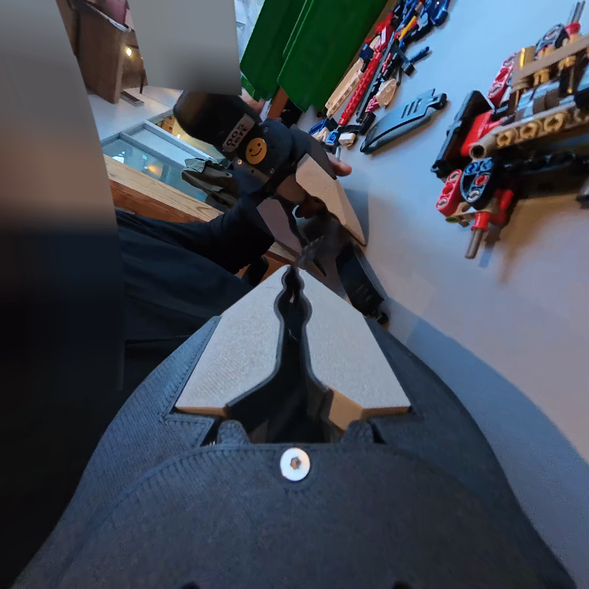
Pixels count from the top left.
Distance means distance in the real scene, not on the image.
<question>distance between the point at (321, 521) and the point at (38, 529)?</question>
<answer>0.218 m</answer>
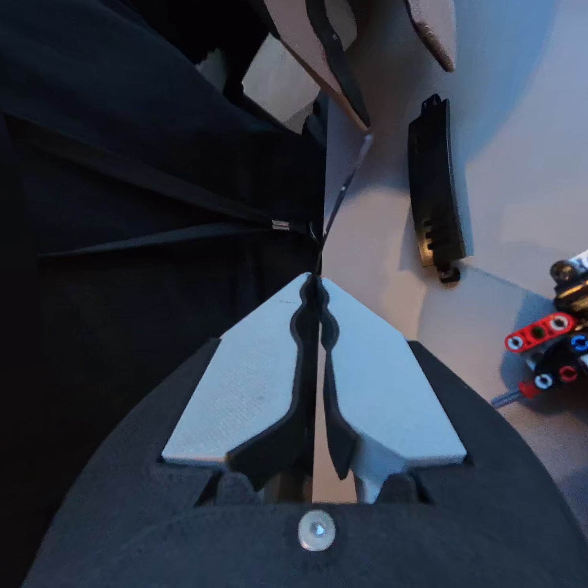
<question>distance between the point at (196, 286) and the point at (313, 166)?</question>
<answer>0.161 m</answer>
